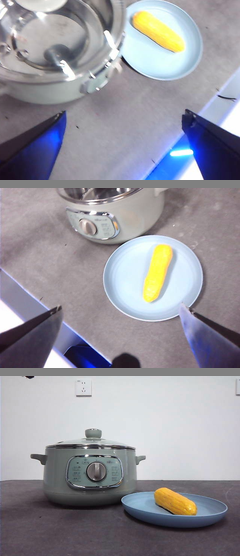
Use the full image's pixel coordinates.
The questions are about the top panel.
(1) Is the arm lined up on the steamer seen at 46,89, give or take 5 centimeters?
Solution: No.
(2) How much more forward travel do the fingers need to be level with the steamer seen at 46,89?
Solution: That'd be 13 centimeters.
